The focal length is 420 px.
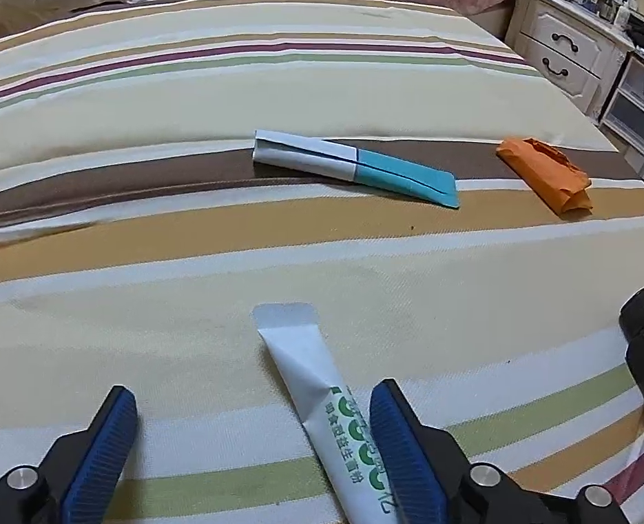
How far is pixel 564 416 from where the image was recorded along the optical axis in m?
0.129

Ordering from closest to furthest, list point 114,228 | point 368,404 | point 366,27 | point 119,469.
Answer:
1. point 119,469
2. point 368,404
3. point 114,228
4. point 366,27

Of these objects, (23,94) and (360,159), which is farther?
(23,94)

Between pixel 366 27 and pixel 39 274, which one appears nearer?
pixel 39 274

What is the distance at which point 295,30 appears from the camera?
0.945ft

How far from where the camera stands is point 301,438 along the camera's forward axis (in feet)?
0.373

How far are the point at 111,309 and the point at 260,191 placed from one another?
0.077 meters

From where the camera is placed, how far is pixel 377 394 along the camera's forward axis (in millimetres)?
111

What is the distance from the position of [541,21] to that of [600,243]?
1746 mm

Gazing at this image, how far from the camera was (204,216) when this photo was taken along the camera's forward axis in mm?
159

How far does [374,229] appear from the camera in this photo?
6.59 inches

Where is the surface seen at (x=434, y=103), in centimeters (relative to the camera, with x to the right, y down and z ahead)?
(7.1, -9.6, 24.0)

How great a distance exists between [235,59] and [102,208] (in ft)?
0.481

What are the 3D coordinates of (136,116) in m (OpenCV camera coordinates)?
(-0.094, -0.078, 0.196)

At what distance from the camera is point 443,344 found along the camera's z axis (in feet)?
0.459

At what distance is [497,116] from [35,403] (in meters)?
0.284

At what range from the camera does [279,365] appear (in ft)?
0.388

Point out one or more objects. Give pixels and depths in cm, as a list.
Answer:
- white-and-teal tube (354, 165): 17.7 cm
- orange wrapper (547, 175): 19.8 cm
- white tube (347, 458): 10.2 cm
